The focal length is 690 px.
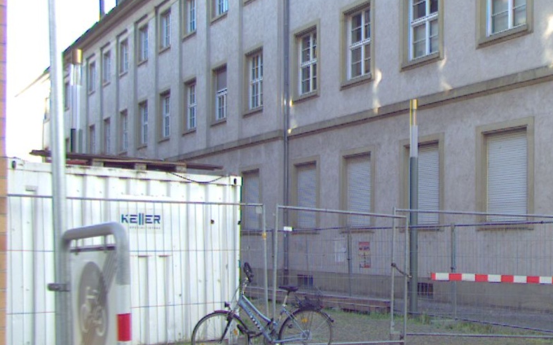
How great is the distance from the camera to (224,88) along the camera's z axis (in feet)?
88.5

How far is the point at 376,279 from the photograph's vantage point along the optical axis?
19.1m

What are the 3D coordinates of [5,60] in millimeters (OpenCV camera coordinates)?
(-1779, -703, 4885)

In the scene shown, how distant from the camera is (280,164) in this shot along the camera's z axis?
23.7 meters

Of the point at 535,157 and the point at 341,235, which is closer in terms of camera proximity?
the point at 535,157

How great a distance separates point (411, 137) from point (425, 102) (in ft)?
3.11

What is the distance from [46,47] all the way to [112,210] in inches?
217

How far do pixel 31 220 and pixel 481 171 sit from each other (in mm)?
11126

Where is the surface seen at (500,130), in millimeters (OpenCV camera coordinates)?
(5244, -948, 15858)

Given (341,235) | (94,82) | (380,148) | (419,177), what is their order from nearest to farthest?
(341,235), (419,177), (380,148), (94,82)

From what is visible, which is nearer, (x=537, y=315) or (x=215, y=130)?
(x=537, y=315)

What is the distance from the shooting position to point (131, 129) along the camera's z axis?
35917 millimetres

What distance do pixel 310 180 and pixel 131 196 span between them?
1423 cm

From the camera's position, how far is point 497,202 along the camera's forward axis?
15.8m

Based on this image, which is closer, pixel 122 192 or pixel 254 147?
pixel 122 192

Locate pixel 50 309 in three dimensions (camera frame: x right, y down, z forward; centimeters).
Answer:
(-97, 57, 305)

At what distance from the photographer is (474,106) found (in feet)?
53.6

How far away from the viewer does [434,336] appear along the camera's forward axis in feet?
34.6

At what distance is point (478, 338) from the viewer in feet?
33.3

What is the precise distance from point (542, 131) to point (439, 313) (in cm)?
445

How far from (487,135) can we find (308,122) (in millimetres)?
7398

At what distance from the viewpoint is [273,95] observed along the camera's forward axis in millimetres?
23958

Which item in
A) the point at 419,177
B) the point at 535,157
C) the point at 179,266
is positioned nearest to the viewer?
the point at 179,266
